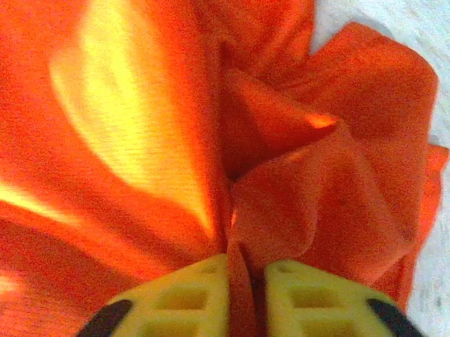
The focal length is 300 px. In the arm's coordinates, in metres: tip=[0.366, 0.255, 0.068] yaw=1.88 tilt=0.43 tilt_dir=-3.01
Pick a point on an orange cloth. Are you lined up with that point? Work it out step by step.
Orange cloth: pixel (177, 133)
Going straight down, the gripper lands at: (247, 268)
Error right in the image ~ -0.023 m
Error up in the image ~ 0.043 m
Image right, in the arm's axes = (cos(yaw), sin(yaw)) = (cos(1.88), sin(1.88)) = (-0.304, 0.953)
Image up, in the arm's axes = (-sin(yaw), cos(yaw)) = (-0.953, -0.304)
Move = error right * image right + error up * image up = -0.023 * (-0.304, 0.953) + 0.043 * (-0.953, -0.304) = (-0.034, -0.035) m
New position = tip + move = (0.366, 0.255) + (-0.034, -0.035) = (0.332, 0.220) m
Distance to move = sqrt((-0.034)**2 + (-0.035)**2) = 0.049 m
Lined up (within 0.02 m)? 0.049 >= 0.02, so no
